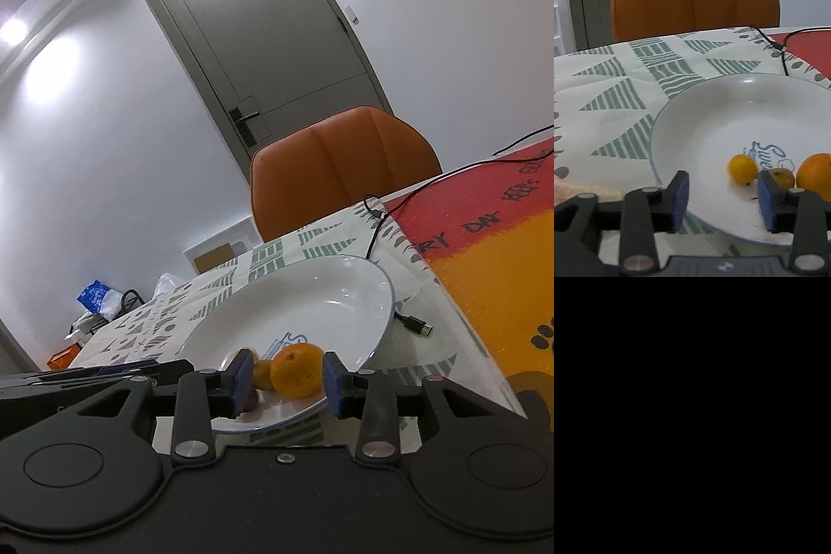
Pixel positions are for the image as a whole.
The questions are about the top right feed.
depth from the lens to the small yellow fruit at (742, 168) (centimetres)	23
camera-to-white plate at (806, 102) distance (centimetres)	31
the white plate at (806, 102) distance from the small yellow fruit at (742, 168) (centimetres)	12
